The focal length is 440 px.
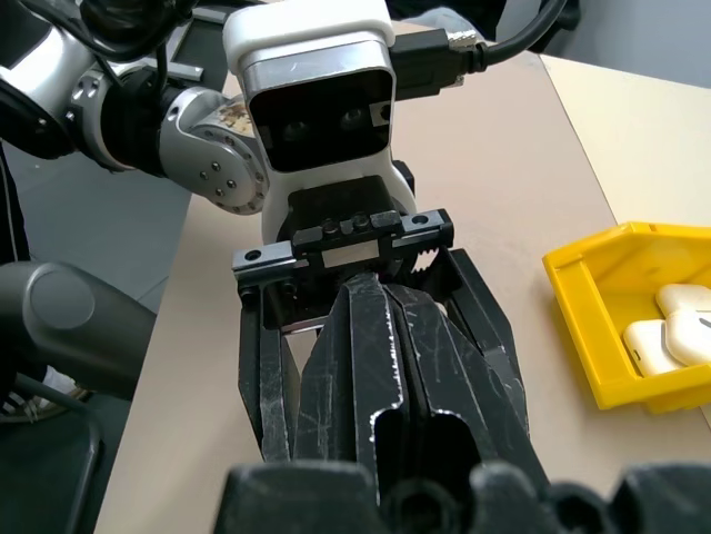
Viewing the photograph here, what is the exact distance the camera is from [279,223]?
0.163m

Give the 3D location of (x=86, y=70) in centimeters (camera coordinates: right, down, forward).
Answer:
(-15.5, -11.5, 25.7)

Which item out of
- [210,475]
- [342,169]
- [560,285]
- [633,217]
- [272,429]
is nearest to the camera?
[272,429]

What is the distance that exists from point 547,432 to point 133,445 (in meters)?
0.239

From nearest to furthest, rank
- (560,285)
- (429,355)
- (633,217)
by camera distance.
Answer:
(429,355) < (560,285) < (633,217)

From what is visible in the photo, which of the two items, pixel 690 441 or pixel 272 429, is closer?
pixel 272 429

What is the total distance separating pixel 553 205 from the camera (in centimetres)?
40.0

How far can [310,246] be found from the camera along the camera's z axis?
12.9 cm

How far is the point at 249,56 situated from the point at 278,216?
0.209 ft

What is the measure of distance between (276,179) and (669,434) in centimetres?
29.9

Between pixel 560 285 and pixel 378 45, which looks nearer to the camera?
pixel 378 45

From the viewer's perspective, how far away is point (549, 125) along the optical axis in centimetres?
48.3

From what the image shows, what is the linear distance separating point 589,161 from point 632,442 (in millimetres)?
294

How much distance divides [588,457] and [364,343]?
26.3 centimetres

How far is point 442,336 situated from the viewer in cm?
7.0

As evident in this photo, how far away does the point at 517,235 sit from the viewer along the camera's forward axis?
36.7cm

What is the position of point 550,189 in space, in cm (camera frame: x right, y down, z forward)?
(19.0, -7.2, 41.4)

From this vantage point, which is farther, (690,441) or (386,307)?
(690,441)

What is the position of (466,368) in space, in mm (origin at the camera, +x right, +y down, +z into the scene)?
(17, 15, 66)

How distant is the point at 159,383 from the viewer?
253mm

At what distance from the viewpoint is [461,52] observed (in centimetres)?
12.4

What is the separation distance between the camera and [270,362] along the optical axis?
11.9cm

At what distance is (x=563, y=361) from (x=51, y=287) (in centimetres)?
42.8
